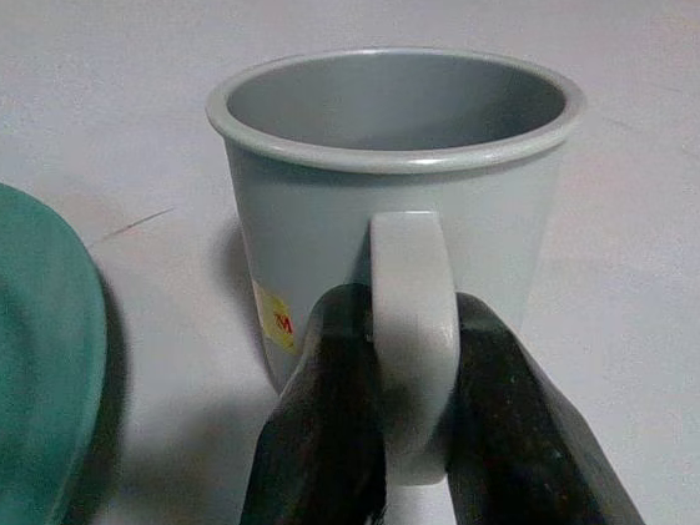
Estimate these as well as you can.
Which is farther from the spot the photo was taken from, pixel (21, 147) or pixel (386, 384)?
Pixel (21, 147).
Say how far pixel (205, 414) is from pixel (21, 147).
17.9 cm.
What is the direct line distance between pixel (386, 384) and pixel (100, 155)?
21.0 cm.
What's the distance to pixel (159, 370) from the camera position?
15.0 cm.
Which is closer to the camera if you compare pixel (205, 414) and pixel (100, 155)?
Pixel (205, 414).
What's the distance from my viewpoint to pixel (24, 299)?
15.2 cm.
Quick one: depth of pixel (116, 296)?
17.1 cm.
